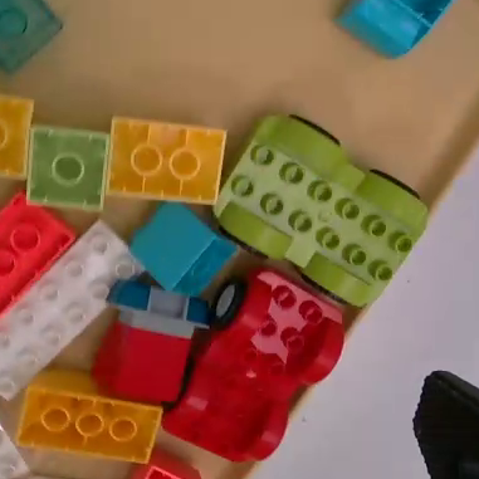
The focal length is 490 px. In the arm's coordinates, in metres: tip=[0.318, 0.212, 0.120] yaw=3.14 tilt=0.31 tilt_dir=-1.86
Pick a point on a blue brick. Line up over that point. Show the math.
Blue brick: at (177, 248)
Where the gripper would land: (158, 256)
Gap right in the image ≈ 0.009 m
Gap up in the image ≈ 0.004 m
Image right, in the arm's axes = (cos(yaw), sin(yaw)) = (cos(3.14), sin(3.14)) = (-1.000, 0.002)
Image up, in the arm's axes = (-sin(yaw), cos(yaw)) = (-0.002, -1.000)
Move = gap right × image right + gap up × image up = 0.009 × (-1.000, 0.002) + 0.004 × (-0.002, -1.000) = (-0.009, -0.004) m
New position = tip + move = (0.318, 0.212) + (-0.009, -0.004) = (0.309, 0.208) m
Distance to move = √((-0.009)² + (-0.004)²) = 0.010 m
Lined up already (within 0.02 m)? 0.010 < 0.02, so yes
